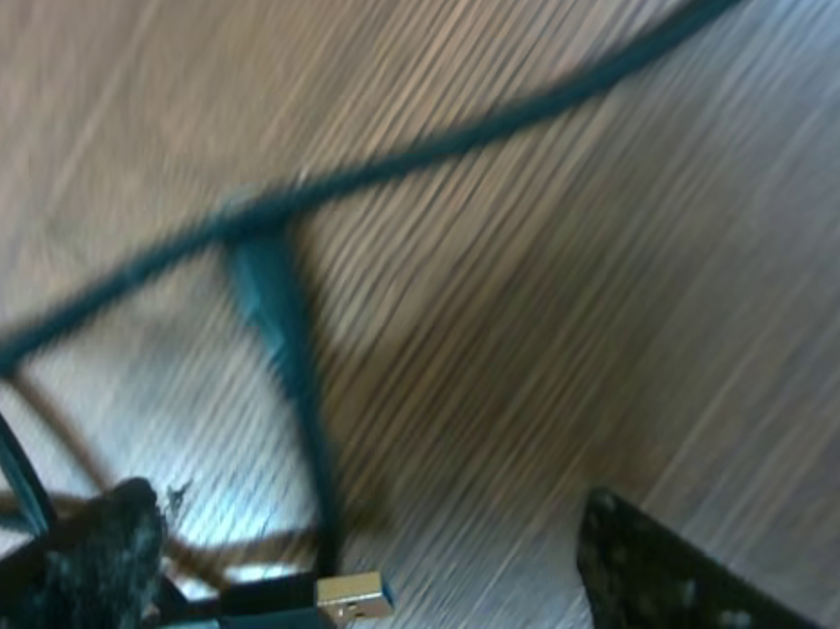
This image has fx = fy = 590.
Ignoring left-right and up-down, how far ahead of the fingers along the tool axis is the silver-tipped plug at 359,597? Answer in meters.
Approx. 0.007 m.
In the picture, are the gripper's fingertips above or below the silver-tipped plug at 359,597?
Above.
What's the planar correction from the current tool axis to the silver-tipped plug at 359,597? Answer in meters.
Left 0.002 m, then down 0.030 m.
